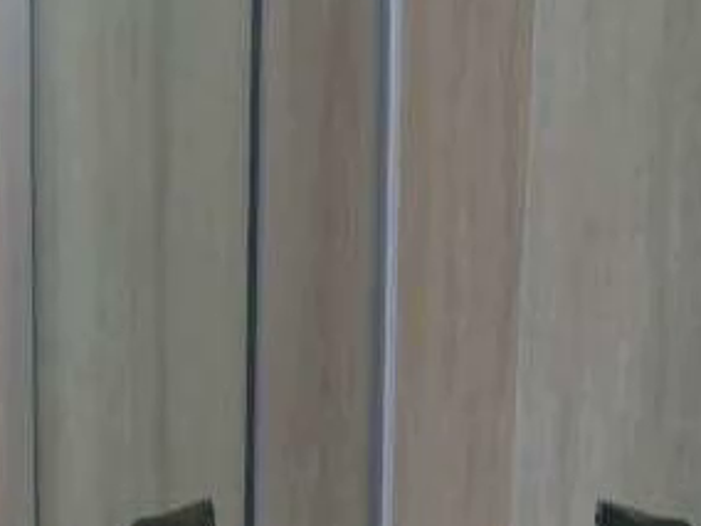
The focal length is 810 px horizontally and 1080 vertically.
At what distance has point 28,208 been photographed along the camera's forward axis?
765mm

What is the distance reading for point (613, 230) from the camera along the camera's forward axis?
1210 mm

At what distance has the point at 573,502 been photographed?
4.174 feet

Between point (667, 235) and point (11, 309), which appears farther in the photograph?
point (667, 235)

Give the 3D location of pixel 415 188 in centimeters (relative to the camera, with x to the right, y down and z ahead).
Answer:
(9.3, -7.7, 111.6)

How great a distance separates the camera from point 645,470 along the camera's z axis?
118.5cm

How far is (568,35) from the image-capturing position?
1.260 meters

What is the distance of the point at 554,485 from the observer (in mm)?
1298

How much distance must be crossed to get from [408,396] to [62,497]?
53.2 cm

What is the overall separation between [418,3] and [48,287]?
57.2 centimetres

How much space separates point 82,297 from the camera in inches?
32.21

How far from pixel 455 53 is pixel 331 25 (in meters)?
0.238

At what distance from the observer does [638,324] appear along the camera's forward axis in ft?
3.886

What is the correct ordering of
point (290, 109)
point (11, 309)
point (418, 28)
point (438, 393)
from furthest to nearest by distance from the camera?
point (438, 393), point (418, 28), point (290, 109), point (11, 309)

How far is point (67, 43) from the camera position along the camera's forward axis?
781 millimetres

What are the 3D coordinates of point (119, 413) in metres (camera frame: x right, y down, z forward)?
(-0.245, 0.121, 0.866)

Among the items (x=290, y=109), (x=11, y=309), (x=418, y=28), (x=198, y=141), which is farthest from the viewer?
(x=418, y=28)

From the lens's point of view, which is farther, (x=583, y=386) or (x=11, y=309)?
(x=583, y=386)

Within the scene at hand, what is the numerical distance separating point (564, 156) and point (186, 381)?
677mm

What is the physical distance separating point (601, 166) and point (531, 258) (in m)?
0.165

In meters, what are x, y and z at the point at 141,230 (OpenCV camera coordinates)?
(-0.220, -0.026, 0.860)

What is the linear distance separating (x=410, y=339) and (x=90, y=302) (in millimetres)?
507

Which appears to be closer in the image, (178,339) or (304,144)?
(178,339)
